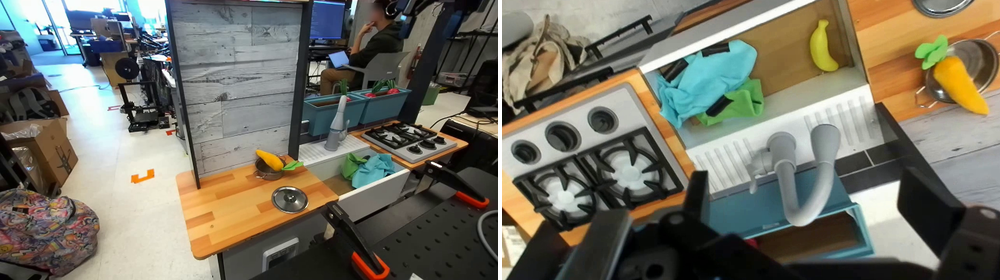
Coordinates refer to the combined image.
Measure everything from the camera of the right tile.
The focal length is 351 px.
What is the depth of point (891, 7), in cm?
48.1
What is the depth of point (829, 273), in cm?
9.1
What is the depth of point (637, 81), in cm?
56.1
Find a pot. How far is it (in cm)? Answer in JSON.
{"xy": [973, 56], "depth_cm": 50.1}
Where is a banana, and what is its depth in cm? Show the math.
Pixel: (820, 49)
Edges: (816, 24), (827, 71)
Size in pixels = sqrt((827 - 816)**2 + (71 - 24)**2) = 48 px
Actual size ~ 8.2 cm
Distance from the camera = focal length * actual size / size in pixels = 351 * 8.2 / 48 = 60.0 cm
